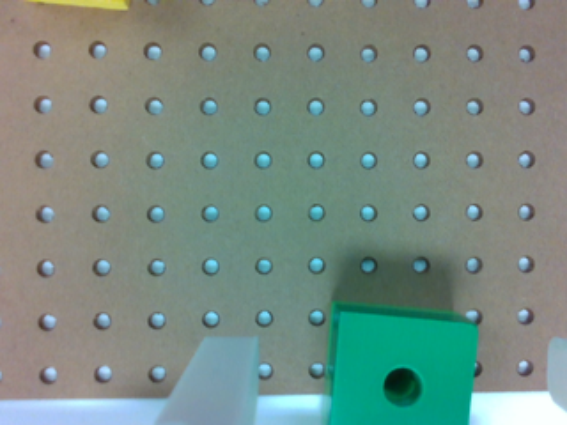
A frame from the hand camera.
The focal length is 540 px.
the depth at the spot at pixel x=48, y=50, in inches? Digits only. 9.8
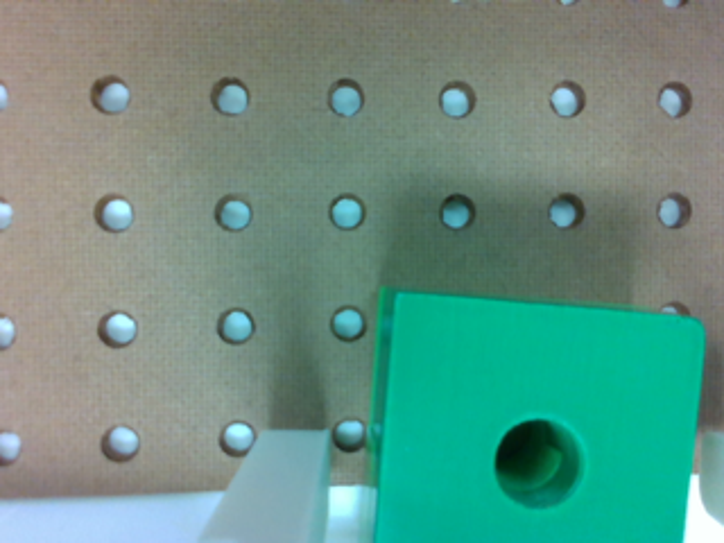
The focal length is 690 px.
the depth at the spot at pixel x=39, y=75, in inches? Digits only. 5.7
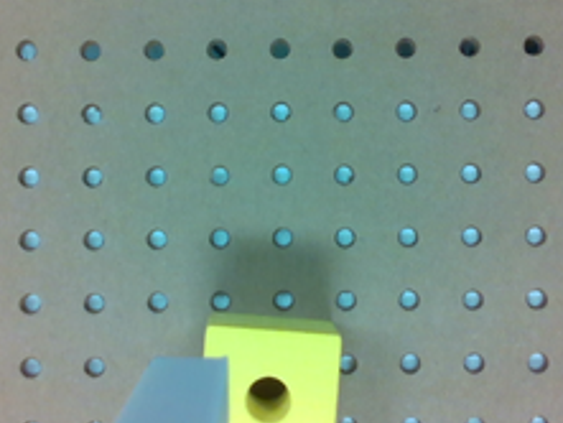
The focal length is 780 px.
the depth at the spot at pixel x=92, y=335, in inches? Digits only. 12.3
